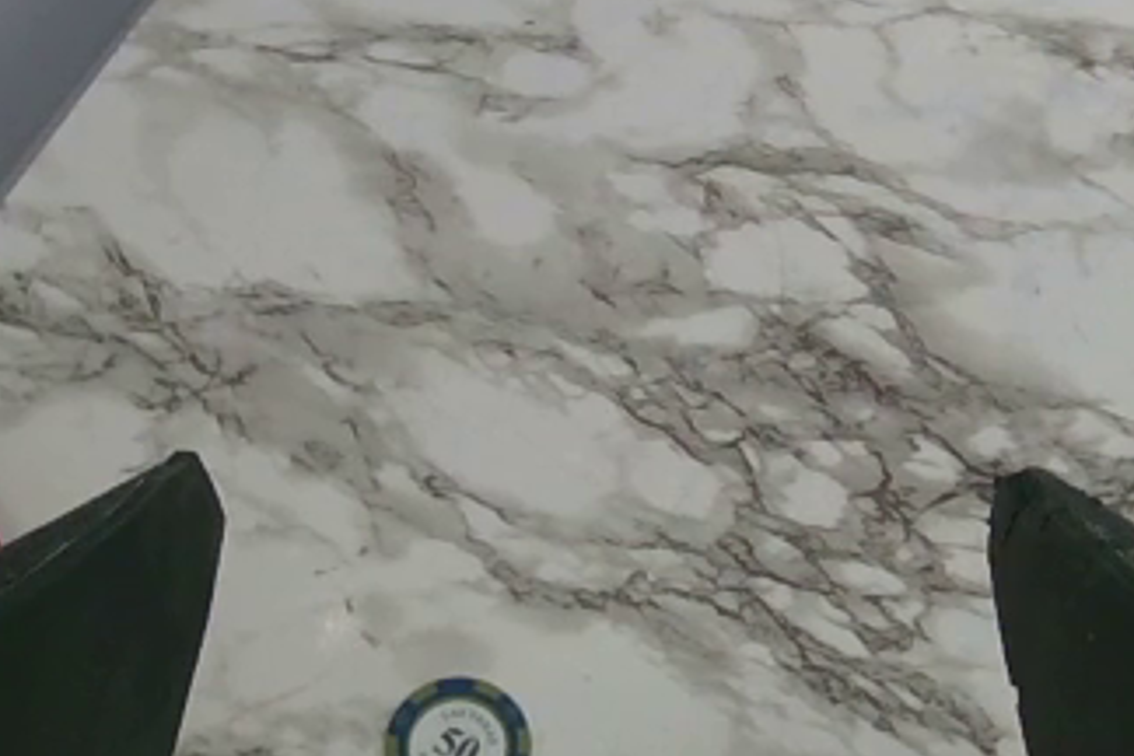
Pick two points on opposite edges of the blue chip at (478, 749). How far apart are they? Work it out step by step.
Real size ≈ 3.9 cm
Edges: (386, 749), (530, 749)
Size in the image = 530 - 386 = 144 px
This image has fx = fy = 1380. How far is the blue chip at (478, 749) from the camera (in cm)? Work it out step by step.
Distance = focal length × real size / size in the image = 1380 × 3.9 / 144 = 37.4 cm
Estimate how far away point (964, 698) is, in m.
0.40
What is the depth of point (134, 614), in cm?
12.7
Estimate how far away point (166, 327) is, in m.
0.45
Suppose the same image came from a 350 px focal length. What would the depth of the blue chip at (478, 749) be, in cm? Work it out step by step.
Distance = focal length × real size / size in the image = 350 × 3.9 / 144 = 9.5 cm
